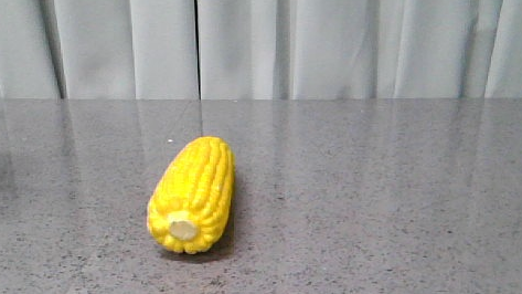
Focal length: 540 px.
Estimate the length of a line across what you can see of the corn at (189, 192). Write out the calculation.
Physical size ~ 5.3 cm
Opposite edges: (161, 178), (231, 213)
Size in pixels = sqrt((231 - 161)**2 + (213 - 178)**2) = 78 px
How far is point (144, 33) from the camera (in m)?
0.731
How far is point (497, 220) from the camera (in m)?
0.388
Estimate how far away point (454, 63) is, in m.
0.724
